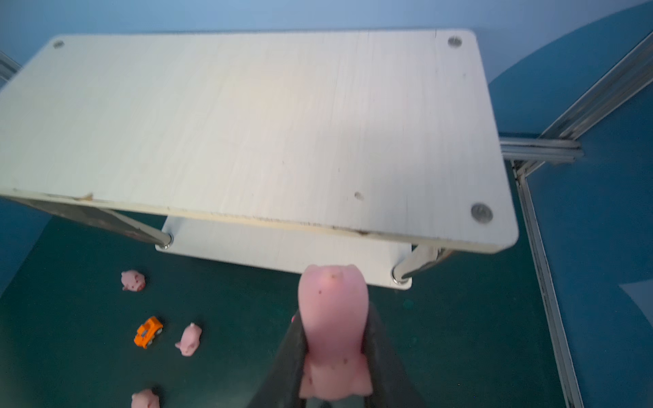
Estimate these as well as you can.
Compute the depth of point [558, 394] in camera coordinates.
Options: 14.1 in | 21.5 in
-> 14.1 in
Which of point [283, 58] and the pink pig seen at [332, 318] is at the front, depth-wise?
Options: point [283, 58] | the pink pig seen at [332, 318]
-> the pink pig seen at [332, 318]
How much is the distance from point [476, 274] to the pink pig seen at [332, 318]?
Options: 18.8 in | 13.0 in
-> 18.8 in
